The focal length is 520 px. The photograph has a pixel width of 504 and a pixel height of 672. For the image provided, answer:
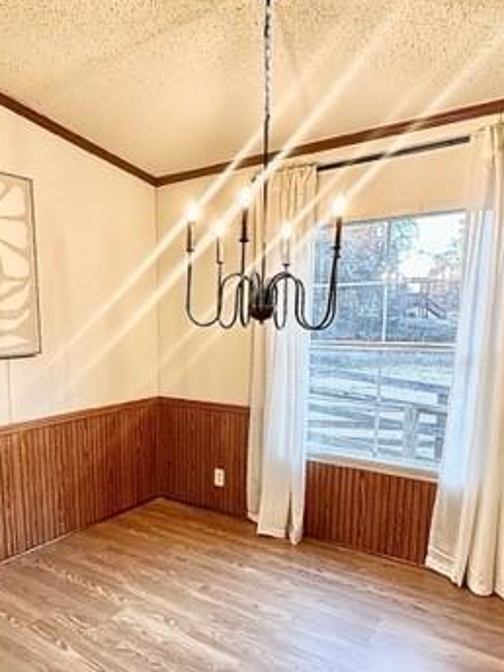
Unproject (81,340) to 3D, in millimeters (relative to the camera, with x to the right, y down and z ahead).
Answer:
(-1147, 50, 3376)

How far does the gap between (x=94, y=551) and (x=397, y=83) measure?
9.85 feet

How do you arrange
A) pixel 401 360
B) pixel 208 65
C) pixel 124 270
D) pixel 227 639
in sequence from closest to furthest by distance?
pixel 227 639 < pixel 208 65 < pixel 401 360 < pixel 124 270

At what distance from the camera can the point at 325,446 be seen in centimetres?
332

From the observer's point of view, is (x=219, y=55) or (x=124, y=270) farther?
(x=124, y=270)

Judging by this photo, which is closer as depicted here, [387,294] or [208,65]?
[208,65]

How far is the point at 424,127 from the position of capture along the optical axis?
303 cm

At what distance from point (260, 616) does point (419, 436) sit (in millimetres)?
1359

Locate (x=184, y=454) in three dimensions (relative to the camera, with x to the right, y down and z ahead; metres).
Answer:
(-0.53, 0.93, 3.88)

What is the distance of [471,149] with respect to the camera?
284 centimetres

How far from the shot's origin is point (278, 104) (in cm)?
294

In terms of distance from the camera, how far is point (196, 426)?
3.82 meters

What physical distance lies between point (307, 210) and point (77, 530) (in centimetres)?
251

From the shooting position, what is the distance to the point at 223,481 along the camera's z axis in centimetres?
369

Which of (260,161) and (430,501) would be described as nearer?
(430,501)

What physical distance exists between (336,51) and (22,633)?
9.65ft

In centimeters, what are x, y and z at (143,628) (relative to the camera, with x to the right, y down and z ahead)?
(-50, 136, 223)

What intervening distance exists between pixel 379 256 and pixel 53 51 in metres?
1.99

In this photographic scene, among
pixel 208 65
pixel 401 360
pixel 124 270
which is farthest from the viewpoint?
pixel 124 270

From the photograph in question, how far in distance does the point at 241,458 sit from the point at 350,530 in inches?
34.7

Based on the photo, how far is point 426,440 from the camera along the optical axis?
304 centimetres

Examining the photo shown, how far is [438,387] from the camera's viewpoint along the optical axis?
3023 mm

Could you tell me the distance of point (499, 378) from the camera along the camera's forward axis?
8.76 ft
